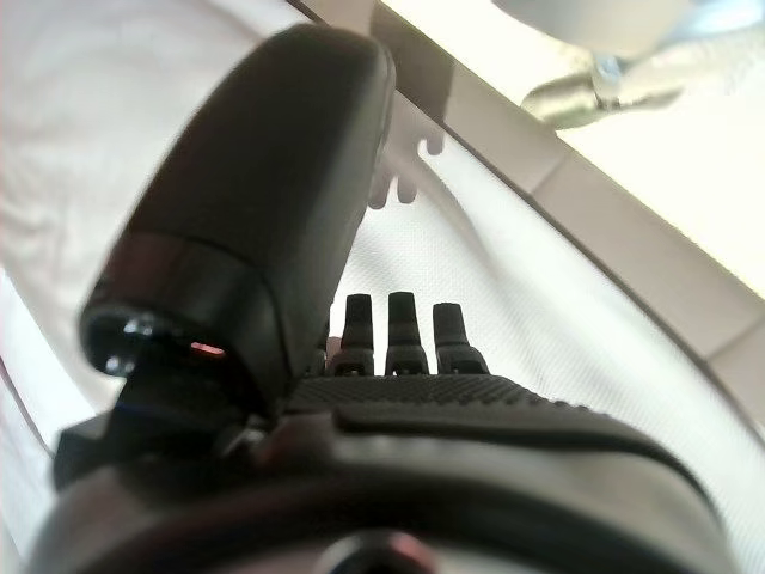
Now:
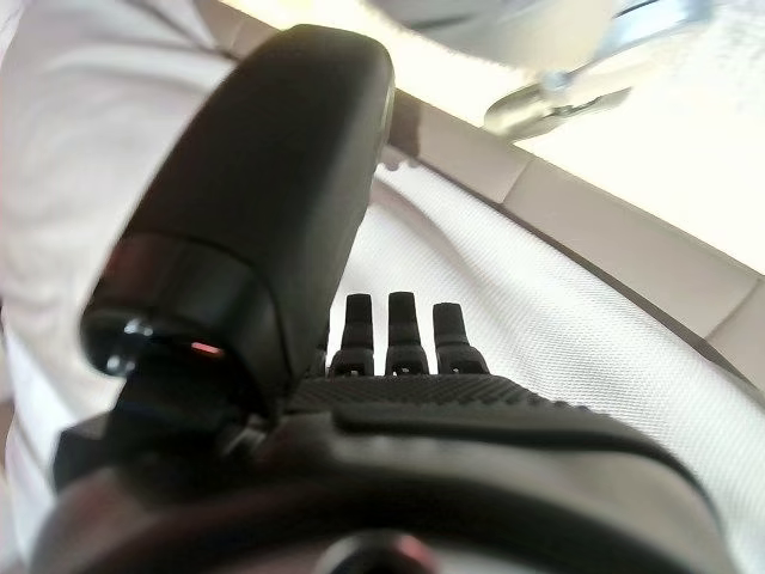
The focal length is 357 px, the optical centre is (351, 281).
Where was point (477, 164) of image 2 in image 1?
[512, 150]
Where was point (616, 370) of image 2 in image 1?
[618, 378]
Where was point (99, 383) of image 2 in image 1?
hidden
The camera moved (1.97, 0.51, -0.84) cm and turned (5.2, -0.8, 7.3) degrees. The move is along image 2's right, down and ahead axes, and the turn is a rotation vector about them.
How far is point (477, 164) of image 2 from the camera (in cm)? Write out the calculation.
Match in image 1: (512, 150)
Lens distortion: small
Without the rotation = (512, 150) rotated by (-5.2, 0.8, -7.3) degrees = (497, 166)
Disparity in x = 497 - 477 = 20 px
Pixels from centre = 497 - 351 = 146 px
Depth = (focal length * move right - pixels from centre * move ahead) / disparity = (357 * 1.97 - 146 * (-0.84)) / 20 = (703.29 - (-122.64)) / 20 = 825.93 / 20 = 41.3 cm
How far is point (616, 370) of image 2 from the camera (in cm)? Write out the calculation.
Match in image 1: (618, 378)
Lens distortion: small
Without the rotation = (618, 378) rotated by (-5.2, 0.8, -7.3) degrees = (645, 378)
Disparity in x = 645 - 616 = 29 px
Pixels from centre = 645 - 351 = 294 px
Depth = (focal length * move right - pixels from centre * move ahead) / disparity = (357 * 1.97 - 294 * (-0.84)) / 29 = (703.29 - (-246.96)) / 29 = 950.25 / 29 = 32.8 cm
